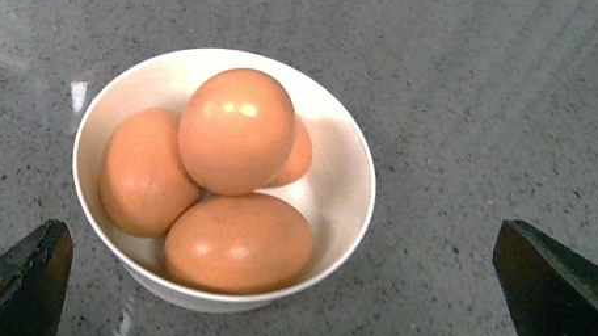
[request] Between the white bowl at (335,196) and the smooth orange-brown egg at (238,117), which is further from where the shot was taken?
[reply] The white bowl is the farther one.
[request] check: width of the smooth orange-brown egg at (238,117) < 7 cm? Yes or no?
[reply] Yes
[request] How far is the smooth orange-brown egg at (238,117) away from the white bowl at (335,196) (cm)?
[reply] About 7.7 cm apart.
